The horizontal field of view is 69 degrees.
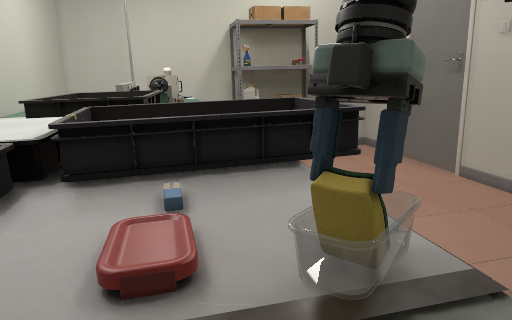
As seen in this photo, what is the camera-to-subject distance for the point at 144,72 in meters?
4.08

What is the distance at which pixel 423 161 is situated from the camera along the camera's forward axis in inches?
150.73

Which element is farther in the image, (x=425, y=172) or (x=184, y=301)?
(x=425, y=172)

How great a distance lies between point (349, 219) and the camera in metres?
0.35

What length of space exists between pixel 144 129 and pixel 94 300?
45.7cm

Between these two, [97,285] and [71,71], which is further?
[71,71]

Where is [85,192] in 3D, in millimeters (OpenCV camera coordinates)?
(-306, 58, 668)

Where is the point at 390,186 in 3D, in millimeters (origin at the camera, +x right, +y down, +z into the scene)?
(122, 24, 339)

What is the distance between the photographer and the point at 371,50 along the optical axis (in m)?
0.32

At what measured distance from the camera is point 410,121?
3979mm

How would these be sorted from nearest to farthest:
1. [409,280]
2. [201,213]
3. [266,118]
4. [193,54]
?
[409,280] → [201,213] → [266,118] → [193,54]

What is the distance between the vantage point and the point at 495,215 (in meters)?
2.44

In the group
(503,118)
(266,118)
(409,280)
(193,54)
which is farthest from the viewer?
(193,54)

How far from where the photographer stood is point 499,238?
2.11m

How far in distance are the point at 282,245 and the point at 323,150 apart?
5.42 inches

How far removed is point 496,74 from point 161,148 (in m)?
3.05

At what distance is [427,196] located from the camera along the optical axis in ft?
9.32

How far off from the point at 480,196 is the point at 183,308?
9.985 ft

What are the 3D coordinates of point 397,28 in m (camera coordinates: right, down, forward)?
(0.124, -0.116, 0.328)

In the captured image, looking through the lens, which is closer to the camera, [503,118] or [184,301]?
[184,301]

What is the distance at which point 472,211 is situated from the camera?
2.52 metres

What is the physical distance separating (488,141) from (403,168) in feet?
2.65

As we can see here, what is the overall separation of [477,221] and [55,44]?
3.88 m
